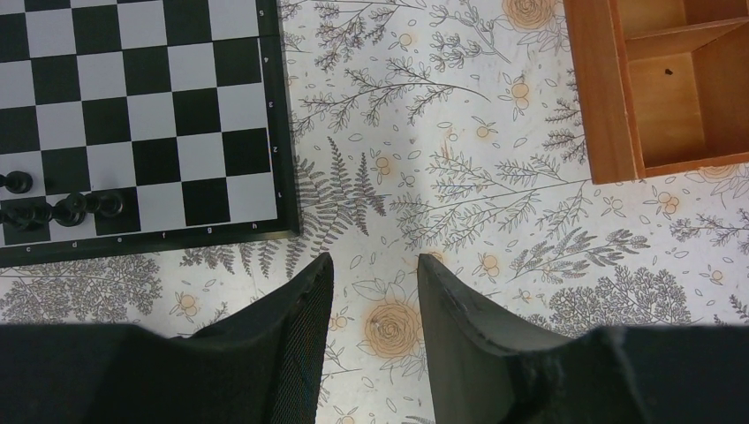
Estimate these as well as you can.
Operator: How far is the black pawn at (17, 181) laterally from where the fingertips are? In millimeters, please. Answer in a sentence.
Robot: To line the gripper up with the black pawn at (17, 181), it needs to move 246 millimetres to the left.
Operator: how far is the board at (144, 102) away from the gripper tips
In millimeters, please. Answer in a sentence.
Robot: Distance from the claw tips to the board is estimated at 223 millimetres.
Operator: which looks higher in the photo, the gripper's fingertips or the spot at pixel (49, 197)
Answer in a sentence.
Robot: The spot at pixel (49, 197) is higher in the photo.
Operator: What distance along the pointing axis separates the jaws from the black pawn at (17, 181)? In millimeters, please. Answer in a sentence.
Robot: The axial distance from the jaws to the black pawn at (17, 181) is 102 millimetres.
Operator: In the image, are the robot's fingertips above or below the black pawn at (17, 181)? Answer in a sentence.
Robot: The robot's fingertips appear below the black pawn at (17, 181) in the image.
